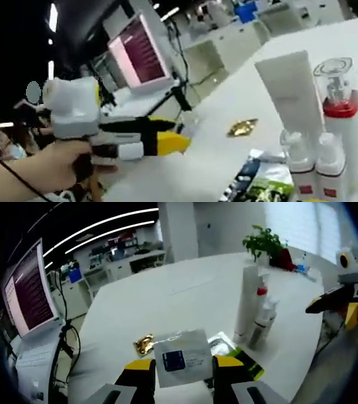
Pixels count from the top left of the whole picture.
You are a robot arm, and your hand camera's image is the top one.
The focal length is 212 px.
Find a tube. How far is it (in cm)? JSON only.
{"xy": [289, 97], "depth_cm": 21.5}
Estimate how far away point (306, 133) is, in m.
0.194
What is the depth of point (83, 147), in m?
0.233
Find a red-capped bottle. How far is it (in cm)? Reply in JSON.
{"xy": [340, 112], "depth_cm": 17.8}
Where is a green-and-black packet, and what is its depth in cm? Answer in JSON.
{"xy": [252, 197], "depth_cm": 30.2}
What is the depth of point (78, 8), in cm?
60.9
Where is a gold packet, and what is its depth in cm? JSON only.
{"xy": [242, 128], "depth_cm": 49.9}
